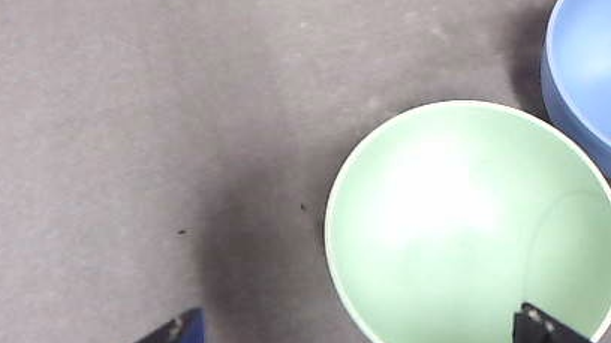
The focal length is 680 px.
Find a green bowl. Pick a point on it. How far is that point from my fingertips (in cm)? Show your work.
Where the fingertips would meet: at (359, 328), depth ≈ 13.3 cm
Green bowl: at (466, 211), depth ≈ 41.3 cm
Ahead = object depth − fingertip depth = 41.3 − 13.3 = 28.0 cm
Right of the fingertips ≈ 6.5 cm
Down from the fingertips ≈ -1.4 cm
Distance = √(ahead² + right² + down²) = √(28.0² + 6.5² + (-1.4)²) = 28.8 cm
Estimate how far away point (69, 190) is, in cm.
42.6
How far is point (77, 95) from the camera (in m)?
0.45
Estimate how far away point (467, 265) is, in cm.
40.5
